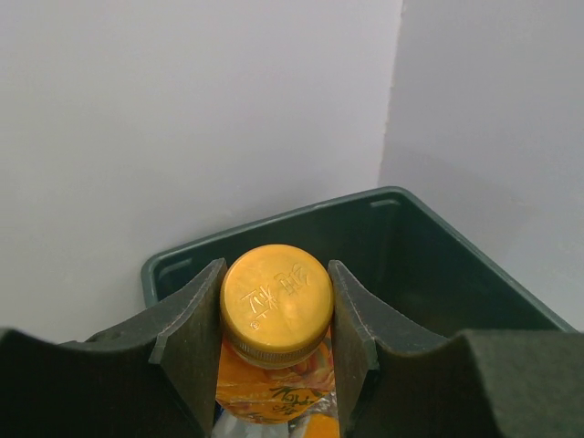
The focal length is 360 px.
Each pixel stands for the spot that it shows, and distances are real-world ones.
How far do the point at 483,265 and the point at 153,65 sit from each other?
346mm

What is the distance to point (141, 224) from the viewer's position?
335 millimetres

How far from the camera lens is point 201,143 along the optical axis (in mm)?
339

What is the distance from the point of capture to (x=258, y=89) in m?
0.36

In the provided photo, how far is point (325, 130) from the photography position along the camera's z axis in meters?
0.46

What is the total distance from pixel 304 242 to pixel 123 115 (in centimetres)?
23.4

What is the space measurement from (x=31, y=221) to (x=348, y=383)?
279mm

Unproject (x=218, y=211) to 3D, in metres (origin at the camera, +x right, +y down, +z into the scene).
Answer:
(-0.084, -0.014, 0.395)

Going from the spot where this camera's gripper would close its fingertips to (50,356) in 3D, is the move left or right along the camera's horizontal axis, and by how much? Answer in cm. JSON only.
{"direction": "left", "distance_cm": 2.2}

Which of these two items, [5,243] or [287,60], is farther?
[287,60]

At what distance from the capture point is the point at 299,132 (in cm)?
42.7

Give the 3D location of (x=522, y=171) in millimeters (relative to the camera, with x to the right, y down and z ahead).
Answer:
(284, -65, 442)

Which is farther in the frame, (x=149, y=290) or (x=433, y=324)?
(x=433, y=324)

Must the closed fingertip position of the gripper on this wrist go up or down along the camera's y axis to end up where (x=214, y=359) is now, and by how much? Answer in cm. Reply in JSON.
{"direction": "down", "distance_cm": 2.6}

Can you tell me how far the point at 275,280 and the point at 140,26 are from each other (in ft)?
0.78

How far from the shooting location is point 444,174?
20.72 inches

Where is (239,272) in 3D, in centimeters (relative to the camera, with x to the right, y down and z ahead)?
(-1.9, 1.7, 12.3)

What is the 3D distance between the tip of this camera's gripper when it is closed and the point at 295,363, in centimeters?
4.1

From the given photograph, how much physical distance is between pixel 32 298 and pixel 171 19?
253 mm

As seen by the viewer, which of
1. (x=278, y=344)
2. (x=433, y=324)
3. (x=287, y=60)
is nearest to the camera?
(x=278, y=344)

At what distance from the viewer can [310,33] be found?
369 millimetres

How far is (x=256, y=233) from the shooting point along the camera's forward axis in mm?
391

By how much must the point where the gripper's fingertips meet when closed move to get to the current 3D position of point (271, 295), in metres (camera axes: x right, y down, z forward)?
(-0.001, 0.005, -0.031)

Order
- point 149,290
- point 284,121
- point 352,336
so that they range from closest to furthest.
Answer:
point 352,336 → point 149,290 → point 284,121

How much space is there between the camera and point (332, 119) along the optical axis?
459mm

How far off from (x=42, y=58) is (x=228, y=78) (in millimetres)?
145

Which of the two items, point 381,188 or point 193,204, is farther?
point 381,188
